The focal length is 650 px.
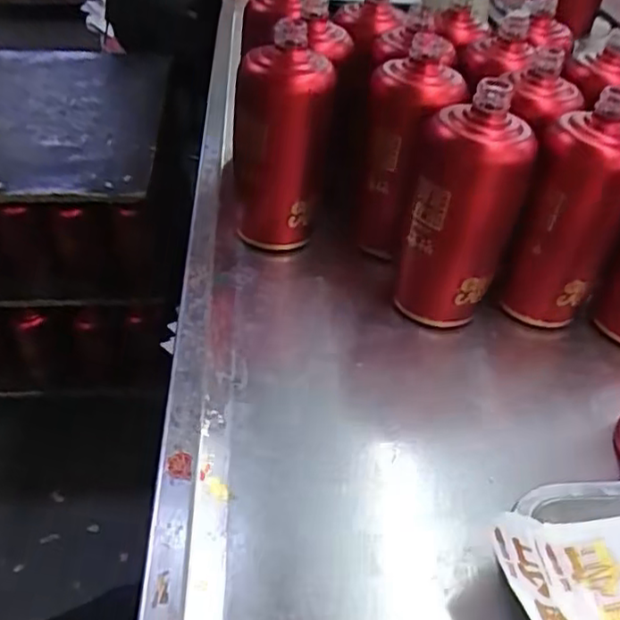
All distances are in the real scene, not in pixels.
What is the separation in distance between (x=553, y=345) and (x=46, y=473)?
0.955 metres

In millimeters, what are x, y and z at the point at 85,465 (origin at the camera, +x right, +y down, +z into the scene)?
(-412, 286, 1189)

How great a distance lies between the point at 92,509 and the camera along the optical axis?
1.162 m

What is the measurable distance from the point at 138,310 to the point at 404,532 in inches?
32.65

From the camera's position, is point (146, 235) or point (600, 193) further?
point (146, 235)

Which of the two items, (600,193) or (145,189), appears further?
(145,189)

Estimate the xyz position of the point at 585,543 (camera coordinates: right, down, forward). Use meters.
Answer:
(0.164, 0.139, 0.387)

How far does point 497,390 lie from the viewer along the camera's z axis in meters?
0.510

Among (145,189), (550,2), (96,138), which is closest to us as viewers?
(550,2)

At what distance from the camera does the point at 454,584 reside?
0.375 m

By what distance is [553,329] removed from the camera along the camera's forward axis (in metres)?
0.570

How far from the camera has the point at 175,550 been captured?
0.365m

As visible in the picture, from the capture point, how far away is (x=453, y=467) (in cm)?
44.0

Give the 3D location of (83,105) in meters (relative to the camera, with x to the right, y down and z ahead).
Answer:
(-0.415, -0.374, 1.190)

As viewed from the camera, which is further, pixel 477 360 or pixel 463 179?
pixel 477 360

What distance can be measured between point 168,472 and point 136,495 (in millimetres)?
848

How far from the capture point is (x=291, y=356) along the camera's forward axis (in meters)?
0.509

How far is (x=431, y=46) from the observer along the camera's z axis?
0.551 metres

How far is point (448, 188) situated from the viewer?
485 mm

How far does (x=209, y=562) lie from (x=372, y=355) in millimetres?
210

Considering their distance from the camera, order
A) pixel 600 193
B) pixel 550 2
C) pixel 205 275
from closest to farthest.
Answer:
pixel 600 193
pixel 205 275
pixel 550 2

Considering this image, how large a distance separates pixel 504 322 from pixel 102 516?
0.877 meters

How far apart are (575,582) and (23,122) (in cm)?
113.7
